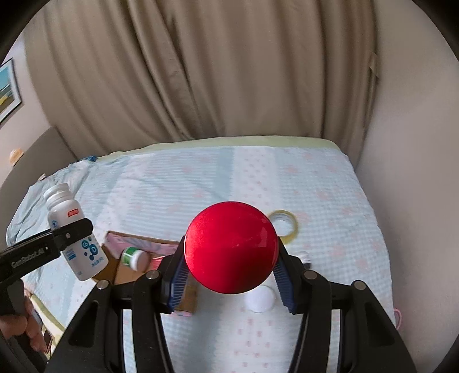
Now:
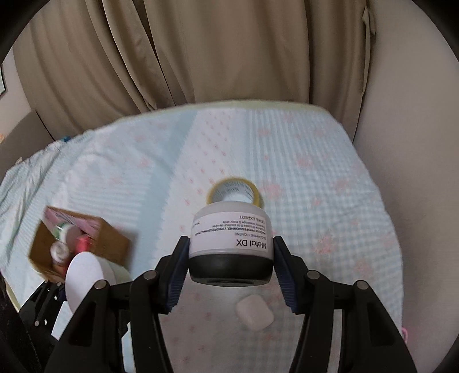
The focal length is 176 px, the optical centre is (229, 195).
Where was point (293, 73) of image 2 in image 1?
[310, 113]
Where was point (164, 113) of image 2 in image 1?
[201, 145]
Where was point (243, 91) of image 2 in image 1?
[269, 127]
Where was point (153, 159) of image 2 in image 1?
[207, 191]
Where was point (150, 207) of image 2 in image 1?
hidden
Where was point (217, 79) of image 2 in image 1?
[248, 117]
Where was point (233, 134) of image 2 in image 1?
[269, 172]
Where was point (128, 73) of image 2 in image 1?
[163, 103]
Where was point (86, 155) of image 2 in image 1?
[127, 180]
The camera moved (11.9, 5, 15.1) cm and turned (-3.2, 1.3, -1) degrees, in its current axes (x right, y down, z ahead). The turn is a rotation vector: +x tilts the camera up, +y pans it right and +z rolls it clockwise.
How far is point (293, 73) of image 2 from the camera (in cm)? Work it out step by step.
Same point in image 1: (310, 113)
Lens distortion: too large to triangulate
Depth: about 50.6 cm
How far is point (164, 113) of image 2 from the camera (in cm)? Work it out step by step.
Same point in image 1: (201, 145)
Lens distortion: too large to triangulate
Depth: about 60.2 cm
